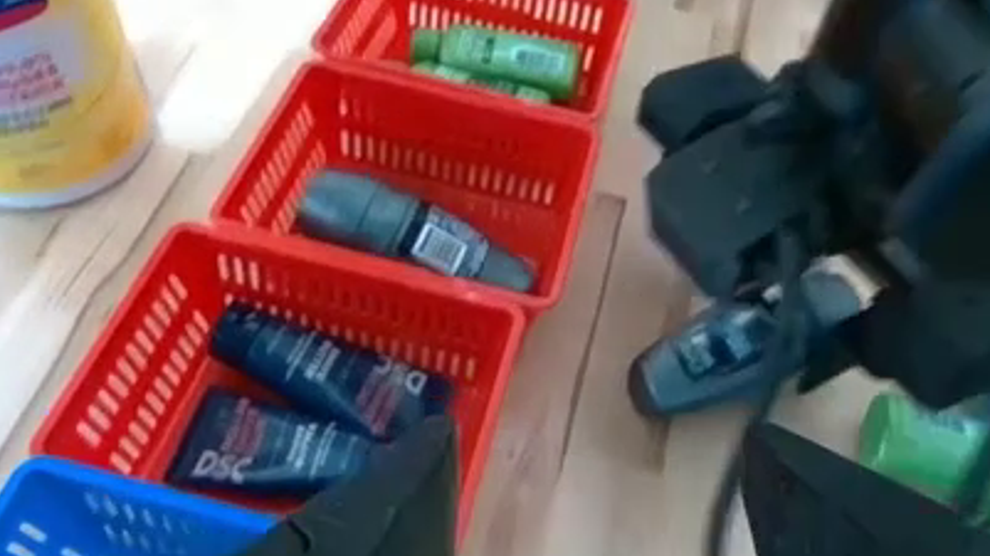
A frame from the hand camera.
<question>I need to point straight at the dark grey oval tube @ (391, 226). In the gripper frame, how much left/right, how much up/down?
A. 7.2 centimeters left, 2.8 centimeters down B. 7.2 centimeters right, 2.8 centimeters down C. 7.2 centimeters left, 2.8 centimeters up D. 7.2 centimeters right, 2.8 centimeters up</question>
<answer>A.</answer>
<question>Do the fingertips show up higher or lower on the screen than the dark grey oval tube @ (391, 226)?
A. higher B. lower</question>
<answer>B.</answer>
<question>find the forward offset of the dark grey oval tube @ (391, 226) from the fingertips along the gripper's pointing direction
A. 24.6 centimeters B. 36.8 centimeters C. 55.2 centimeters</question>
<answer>A.</answer>
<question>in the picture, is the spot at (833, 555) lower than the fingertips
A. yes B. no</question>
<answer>A.</answer>
